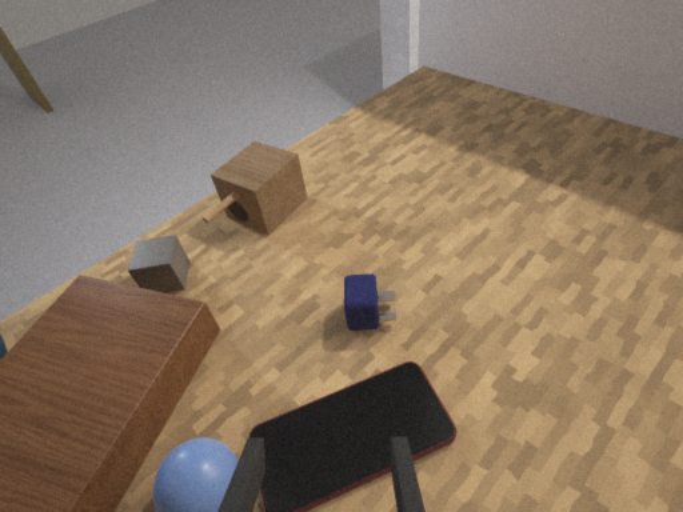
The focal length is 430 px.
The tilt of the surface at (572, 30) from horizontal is 90°.
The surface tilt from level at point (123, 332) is 0°.
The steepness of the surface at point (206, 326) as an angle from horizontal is 90°.
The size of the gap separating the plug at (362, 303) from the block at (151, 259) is 17 cm.
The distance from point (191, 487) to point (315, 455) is 9 cm.
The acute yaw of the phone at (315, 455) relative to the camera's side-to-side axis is 21°.
